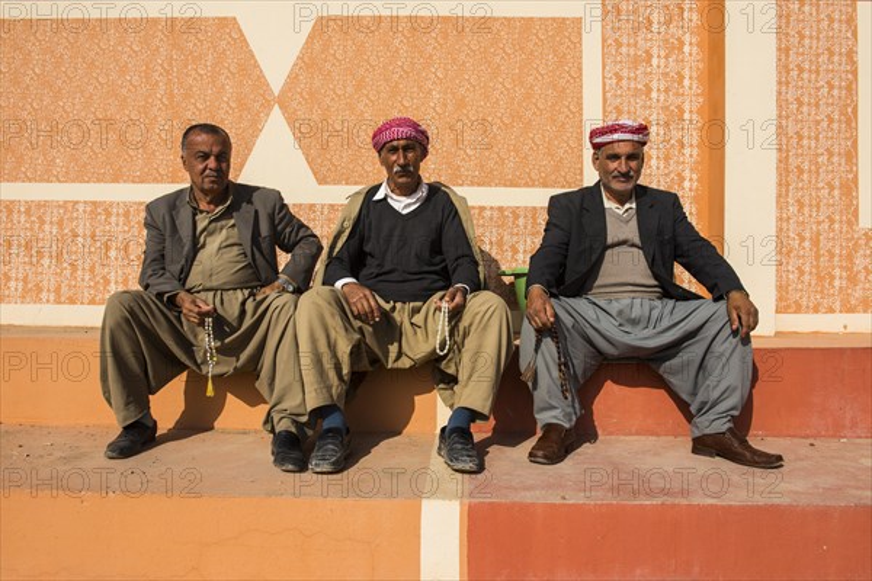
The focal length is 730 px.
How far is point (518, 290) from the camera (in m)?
4.031
